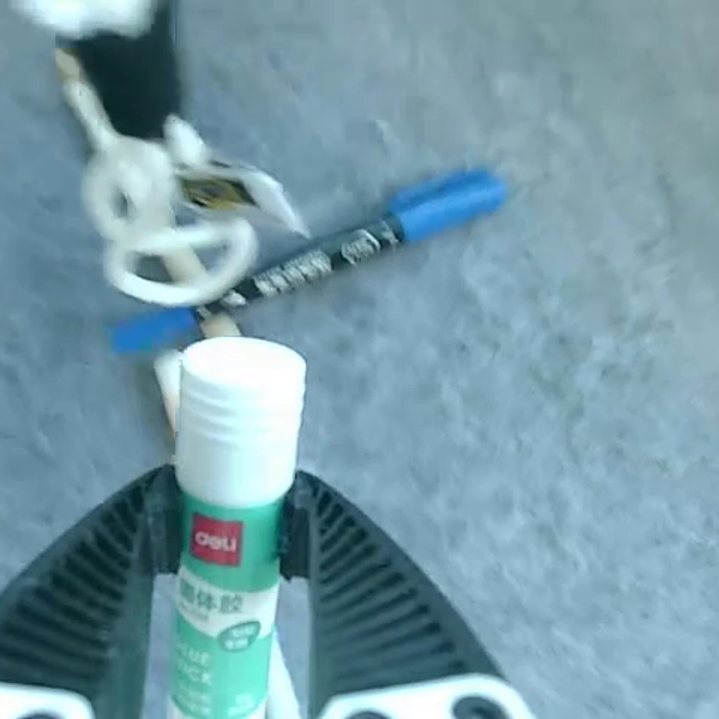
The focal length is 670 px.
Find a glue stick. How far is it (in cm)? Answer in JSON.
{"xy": [240, 427], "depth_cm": 10.9}
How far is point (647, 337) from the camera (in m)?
0.23
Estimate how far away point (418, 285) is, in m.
0.24
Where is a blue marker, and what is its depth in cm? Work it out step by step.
Pixel: (325, 259)
Edge pixels: (113, 335), (500, 178)
Apparent size = √((500 - 113)² + (335 - 178)²) = 418 px
True size ≈ 14.4 cm
Depth = focal length × true size / apparent size = 670 × 14.4 / 418 = 23.1 cm
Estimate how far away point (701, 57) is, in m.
0.24
